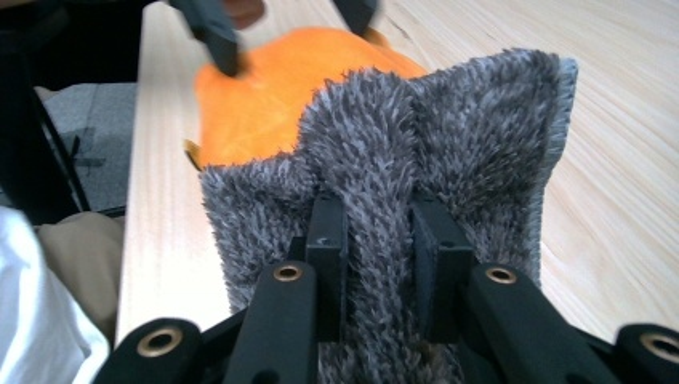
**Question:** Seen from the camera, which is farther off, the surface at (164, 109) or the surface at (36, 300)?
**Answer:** surface at (164, 109)

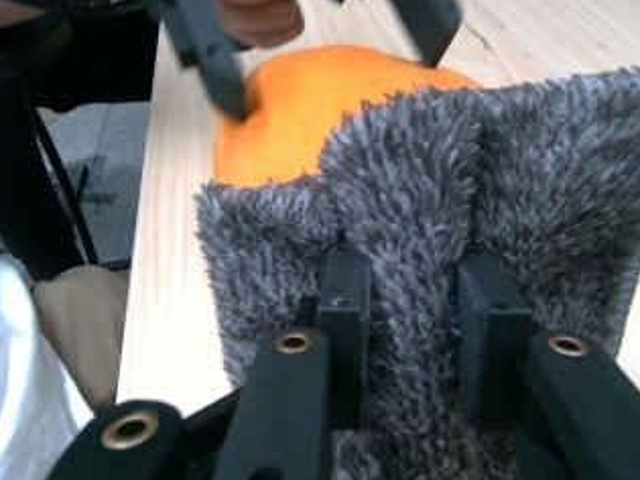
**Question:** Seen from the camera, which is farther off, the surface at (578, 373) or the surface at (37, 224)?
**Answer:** surface at (37, 224)

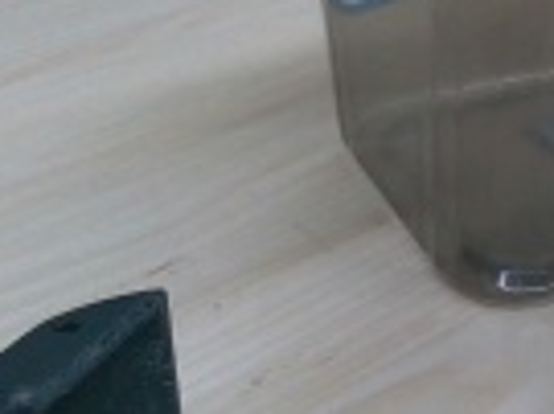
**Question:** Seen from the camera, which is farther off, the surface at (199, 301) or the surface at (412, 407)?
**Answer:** surface at (199, 301)

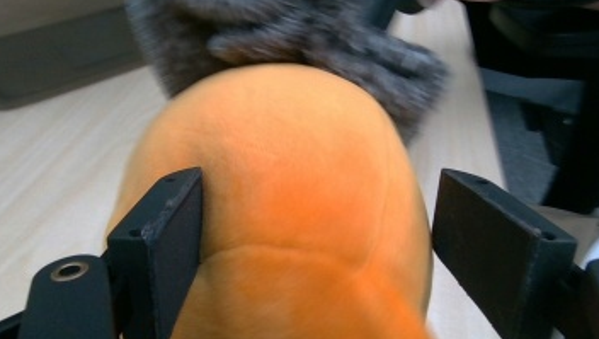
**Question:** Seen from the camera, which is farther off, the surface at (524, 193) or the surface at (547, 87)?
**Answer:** surface at (547, 87)

